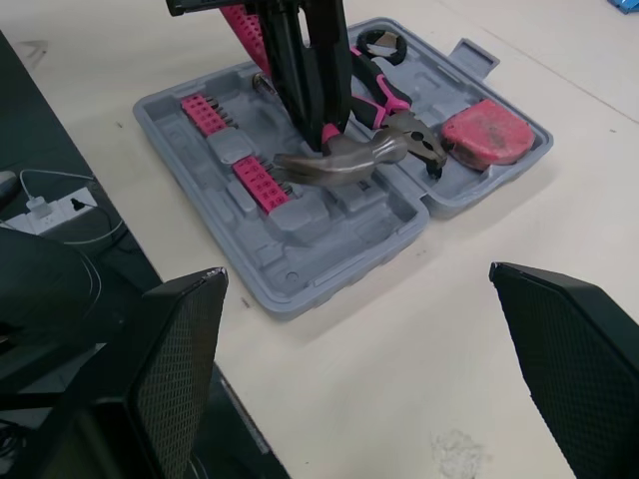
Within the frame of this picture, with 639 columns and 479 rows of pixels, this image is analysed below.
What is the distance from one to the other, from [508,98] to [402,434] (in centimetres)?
30.3

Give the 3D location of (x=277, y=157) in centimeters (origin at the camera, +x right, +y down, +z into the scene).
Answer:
(-2.4, -4.3, 20.5)

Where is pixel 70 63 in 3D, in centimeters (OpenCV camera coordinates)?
(-22.1, -15.4, 33.9)

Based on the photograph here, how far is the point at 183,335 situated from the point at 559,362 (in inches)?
2.81

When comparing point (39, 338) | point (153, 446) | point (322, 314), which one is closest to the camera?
point (153, 446)

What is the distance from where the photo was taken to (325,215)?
248 millimetres

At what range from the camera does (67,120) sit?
0.301 metres

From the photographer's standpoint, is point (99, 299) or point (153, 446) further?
point (99, 299)

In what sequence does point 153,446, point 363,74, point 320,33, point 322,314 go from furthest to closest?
1. point 363,74
2. point 322,314
3. point 320,33
4. point 153,446

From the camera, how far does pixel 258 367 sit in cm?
20.9

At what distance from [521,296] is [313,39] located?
0.160 metres

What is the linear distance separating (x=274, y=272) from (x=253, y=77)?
0.175 metres

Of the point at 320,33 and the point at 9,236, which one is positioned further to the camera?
the point at 9,236

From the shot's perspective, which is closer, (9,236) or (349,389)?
(349,389)

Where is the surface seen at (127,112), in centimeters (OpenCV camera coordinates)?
(-15.5, -10.1, 31.0)

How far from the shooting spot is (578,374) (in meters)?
0.069

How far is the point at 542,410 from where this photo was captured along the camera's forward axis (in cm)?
8.2

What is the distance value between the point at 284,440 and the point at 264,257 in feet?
0.326

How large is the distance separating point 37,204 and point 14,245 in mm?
870

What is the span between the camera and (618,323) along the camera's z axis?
0.064 metres

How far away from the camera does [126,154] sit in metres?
0.286

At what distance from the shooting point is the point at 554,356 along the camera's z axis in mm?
76

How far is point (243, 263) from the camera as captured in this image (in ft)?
0.748
